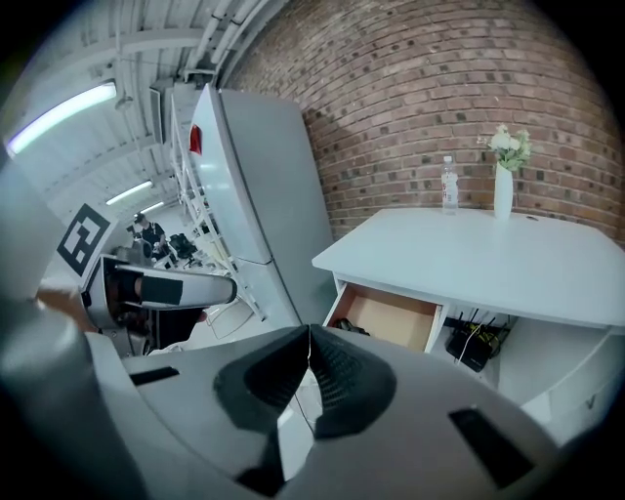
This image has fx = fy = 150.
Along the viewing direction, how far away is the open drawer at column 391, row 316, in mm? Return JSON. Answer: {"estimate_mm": 414}
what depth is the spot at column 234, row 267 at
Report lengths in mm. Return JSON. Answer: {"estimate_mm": 1002}
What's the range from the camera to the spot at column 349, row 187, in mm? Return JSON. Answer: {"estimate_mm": 812}
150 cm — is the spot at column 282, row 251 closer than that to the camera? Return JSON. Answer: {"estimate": true}
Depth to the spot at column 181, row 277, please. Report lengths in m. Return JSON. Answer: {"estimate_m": 0.088}
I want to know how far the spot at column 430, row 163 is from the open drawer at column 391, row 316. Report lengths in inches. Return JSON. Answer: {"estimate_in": 26.0}
